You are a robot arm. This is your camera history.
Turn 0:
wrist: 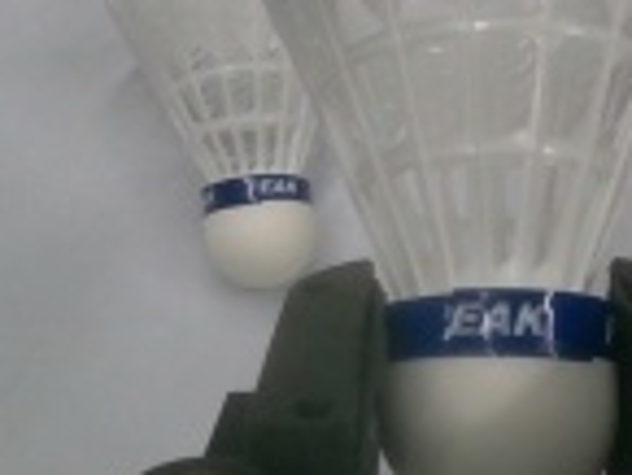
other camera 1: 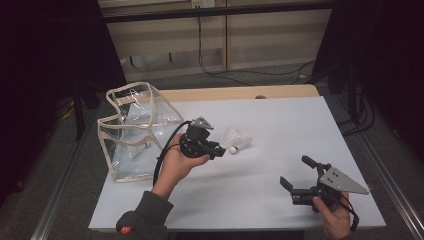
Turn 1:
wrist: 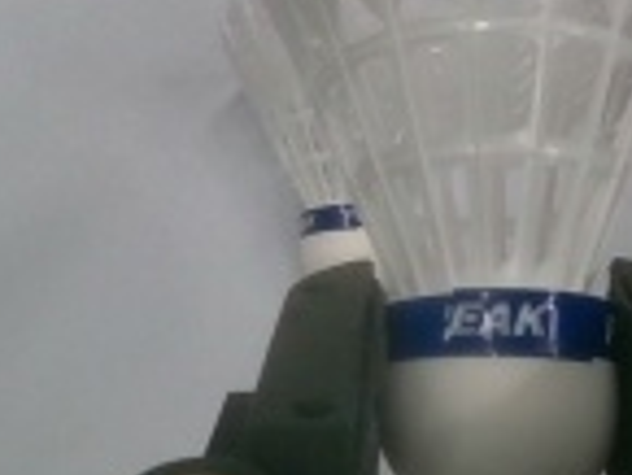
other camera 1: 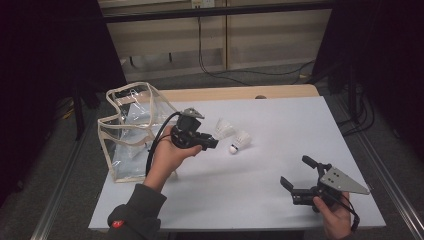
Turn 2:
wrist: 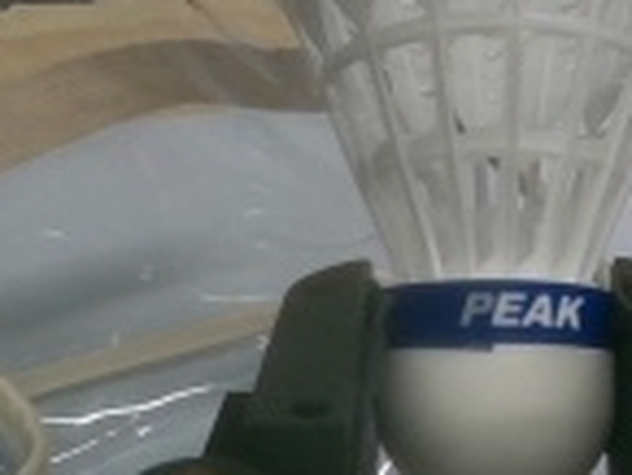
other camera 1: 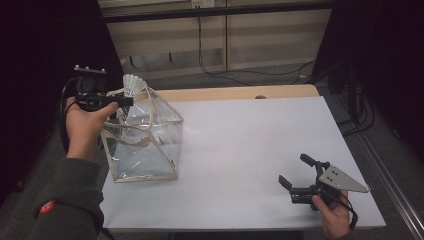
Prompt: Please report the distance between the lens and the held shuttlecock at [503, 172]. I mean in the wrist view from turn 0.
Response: 3 inches

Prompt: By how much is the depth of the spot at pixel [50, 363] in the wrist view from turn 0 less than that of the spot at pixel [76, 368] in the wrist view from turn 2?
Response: 5 inches

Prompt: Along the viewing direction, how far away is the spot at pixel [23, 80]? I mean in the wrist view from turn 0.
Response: 10 inches

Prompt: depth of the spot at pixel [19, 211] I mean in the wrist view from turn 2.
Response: 16 inches

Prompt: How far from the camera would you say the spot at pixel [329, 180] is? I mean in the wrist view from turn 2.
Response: 16 inches

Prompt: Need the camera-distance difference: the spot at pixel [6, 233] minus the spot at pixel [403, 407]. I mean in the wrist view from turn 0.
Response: 6 inches

